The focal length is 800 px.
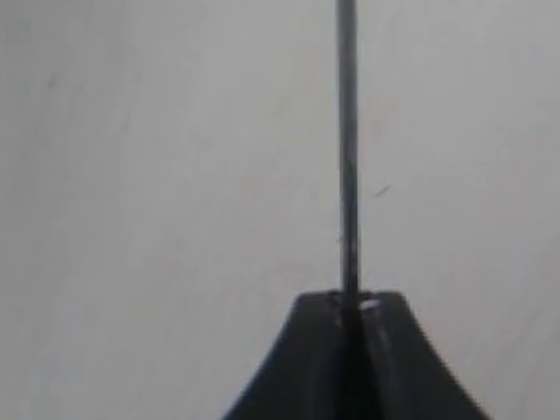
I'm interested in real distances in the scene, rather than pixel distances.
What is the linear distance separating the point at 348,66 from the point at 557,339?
3.43 inches

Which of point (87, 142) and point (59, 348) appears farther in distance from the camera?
point (59, 348)

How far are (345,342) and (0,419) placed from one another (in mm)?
157

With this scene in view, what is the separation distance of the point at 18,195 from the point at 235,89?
62mm

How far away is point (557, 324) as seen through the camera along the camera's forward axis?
0.661 ft

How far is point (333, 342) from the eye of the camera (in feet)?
0.330

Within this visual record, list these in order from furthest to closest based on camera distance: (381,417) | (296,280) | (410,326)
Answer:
1. (296,280)
2. (410,326)
3. (381,417)

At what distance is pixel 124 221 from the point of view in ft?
0.677

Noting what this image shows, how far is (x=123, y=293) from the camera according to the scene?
21.3 centimetres

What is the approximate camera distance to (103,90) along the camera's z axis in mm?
195

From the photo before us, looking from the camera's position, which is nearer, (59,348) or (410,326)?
(410,326)

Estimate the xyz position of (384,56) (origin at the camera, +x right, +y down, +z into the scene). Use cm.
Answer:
(2.4, -3.6, 18.4)

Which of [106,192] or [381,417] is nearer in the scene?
[381,417]

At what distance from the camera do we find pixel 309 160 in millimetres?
195

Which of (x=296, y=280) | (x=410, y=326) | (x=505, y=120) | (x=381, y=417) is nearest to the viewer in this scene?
(x=381, y=417)

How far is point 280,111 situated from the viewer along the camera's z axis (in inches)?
7.54

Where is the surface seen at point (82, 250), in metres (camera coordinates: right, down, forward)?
(-0.050, 0.010, 0.211)

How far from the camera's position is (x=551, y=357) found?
0.205 meters

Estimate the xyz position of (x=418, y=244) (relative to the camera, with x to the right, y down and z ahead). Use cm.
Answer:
(3.4, 0.9, 19.8)

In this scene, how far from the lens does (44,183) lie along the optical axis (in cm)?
20.6

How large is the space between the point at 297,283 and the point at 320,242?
13 millimetres

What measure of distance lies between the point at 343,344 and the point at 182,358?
122 millimetres

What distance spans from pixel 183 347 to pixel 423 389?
0.443ft
